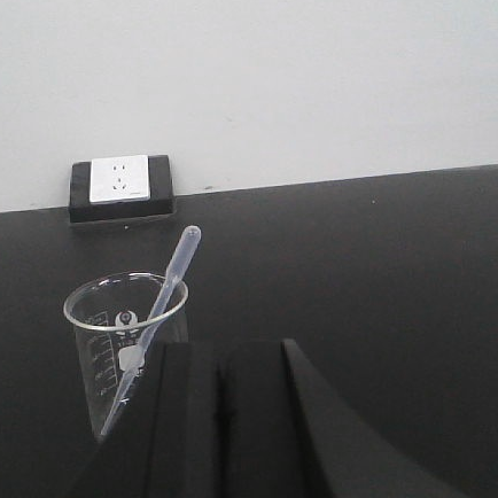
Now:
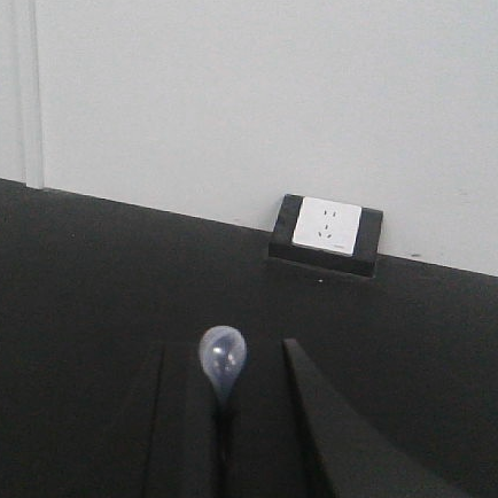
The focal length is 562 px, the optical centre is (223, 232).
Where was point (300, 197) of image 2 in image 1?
[87, 163]
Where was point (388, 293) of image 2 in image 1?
[190, 219]
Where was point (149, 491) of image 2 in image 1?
on the gripper
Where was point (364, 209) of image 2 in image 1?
[149, 157]
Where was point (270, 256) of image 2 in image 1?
[73, 222]
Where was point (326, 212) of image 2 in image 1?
[115, 168]
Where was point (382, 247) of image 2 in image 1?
[178, 188]
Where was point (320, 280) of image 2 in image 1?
[127, 227]
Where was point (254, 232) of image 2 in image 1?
[52, 210]
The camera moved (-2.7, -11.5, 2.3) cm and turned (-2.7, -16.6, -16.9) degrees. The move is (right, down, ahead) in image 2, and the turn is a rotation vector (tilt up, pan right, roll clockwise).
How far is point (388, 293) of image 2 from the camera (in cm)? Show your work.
In image 1: (190, 219)
Lens distortion: small
Corrected for the turn = (190, 219) rotated by (2.7, 16.6, 16.9) degrees = (362, 207)
Parallax in y = 207 - 293 = -86 px
Pixels from centre = 207 - 232 = -25 px
Depth = (focal length × move down - pixels from centre × move ahead) / parallax = (562 × (-11.5) - (-25) × 2.3) / (-86) = (-6463 - (-57.5)) / (-86) = -6405.5 / (-86) = 74.5 cm
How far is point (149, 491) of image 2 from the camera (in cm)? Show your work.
In image 1: it moves with the camera, so can't triangulate
Estimated depth ≈ 7.4 cm
